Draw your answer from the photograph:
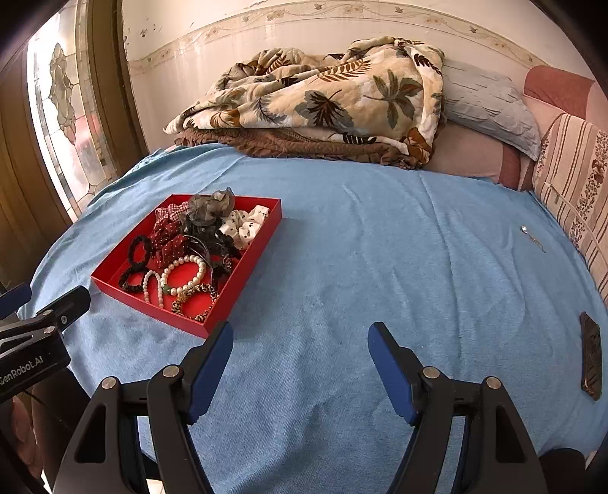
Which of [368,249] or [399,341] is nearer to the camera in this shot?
[399,341]

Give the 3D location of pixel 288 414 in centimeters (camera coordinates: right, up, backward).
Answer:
(-1.0, -12.9, -16.7)

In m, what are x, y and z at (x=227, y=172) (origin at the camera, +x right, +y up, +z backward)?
(-0.184, 0.227, -0.539)

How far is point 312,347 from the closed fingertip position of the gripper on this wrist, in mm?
98

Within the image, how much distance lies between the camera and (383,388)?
0.584ft

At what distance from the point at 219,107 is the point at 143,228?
52.2 cm

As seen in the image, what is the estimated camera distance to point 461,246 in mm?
309

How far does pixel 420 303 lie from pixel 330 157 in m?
0.464

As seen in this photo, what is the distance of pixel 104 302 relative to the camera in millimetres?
247

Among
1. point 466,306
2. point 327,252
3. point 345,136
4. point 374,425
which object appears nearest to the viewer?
point 374,425

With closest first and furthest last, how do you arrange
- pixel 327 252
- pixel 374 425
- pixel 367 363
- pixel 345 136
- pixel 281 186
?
pixel 374 425 → pixel 367 363 → pixel 327 252 → pixel 281 186 → pixel 345 136

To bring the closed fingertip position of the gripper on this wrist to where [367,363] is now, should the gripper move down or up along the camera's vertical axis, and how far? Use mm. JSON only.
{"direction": "down", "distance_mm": 60}

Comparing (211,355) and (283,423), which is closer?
(211,355)

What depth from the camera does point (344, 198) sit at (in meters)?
0.417

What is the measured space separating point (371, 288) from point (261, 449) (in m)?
0.209

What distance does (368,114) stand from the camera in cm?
46.3

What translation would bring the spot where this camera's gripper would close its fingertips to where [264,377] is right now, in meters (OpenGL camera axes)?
(-0.034, -0.069, -0.064)

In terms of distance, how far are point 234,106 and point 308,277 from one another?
0.638 m

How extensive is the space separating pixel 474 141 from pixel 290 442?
75.8 centimetres

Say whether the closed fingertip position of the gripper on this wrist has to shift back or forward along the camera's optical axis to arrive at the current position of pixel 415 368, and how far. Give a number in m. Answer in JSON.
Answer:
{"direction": "back", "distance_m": 0.055}

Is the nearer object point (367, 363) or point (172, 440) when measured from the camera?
point (172, 440)

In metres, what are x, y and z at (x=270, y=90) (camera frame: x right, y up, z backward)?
(-0.085, 0.490, -0.530)

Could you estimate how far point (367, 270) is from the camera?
0.289 metres

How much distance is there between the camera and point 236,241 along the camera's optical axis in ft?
1.028

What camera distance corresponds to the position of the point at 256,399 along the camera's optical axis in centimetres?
17.8

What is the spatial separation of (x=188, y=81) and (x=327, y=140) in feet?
2.805

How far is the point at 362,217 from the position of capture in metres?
0.373
